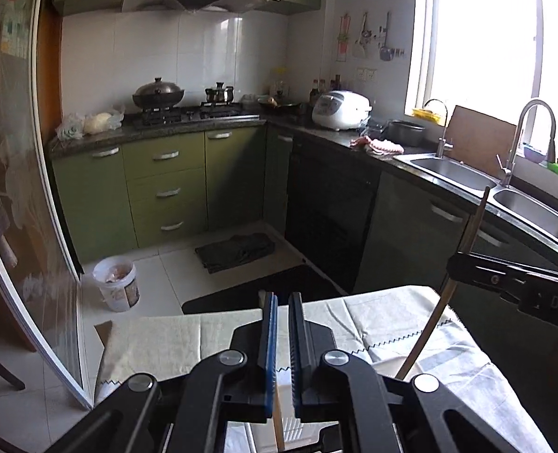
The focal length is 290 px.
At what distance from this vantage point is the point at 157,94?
140.6cm

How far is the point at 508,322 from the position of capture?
68.3 cm

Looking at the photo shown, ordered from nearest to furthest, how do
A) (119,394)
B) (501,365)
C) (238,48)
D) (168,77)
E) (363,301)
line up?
(119,394)
(363,301)
(501,365)
(168,77)
(238,48)

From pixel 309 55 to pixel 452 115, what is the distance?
1.161 meters

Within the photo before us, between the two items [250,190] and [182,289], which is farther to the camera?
[250,190]

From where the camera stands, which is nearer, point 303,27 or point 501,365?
point 501,365

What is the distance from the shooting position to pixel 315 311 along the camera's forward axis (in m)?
0.467

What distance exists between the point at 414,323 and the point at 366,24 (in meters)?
1.814

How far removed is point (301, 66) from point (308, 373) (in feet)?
7.440

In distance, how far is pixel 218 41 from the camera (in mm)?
1766

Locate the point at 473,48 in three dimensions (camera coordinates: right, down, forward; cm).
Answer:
(103.9, -96.6, 105.9)

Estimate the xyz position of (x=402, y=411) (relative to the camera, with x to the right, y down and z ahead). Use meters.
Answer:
(0.035, 0.052, 0.064)

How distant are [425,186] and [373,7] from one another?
1334mm

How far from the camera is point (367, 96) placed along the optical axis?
1635mm

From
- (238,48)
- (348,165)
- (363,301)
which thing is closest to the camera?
(363,301)

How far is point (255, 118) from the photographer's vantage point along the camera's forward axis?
65.22 inches

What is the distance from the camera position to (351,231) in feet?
4.226

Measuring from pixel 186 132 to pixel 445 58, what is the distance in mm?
1527

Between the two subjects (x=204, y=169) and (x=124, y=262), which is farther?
(x=204, y=169)

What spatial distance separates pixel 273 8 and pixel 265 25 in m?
0.195

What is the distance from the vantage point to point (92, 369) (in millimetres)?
966

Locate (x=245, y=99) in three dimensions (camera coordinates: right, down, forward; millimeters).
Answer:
(-258, -970, 2046)

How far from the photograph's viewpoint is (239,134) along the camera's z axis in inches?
64.29
